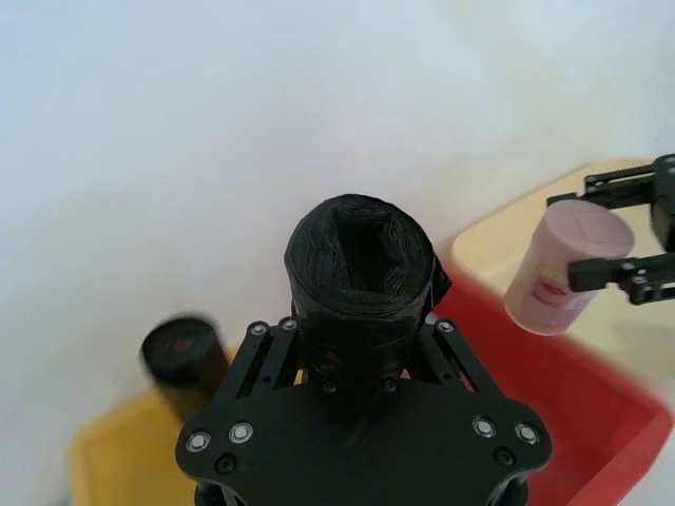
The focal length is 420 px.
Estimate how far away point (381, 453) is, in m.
0.096
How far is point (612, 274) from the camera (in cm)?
20.2
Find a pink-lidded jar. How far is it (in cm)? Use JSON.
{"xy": [575, 231], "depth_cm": 21.9}
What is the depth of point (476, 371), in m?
0.133
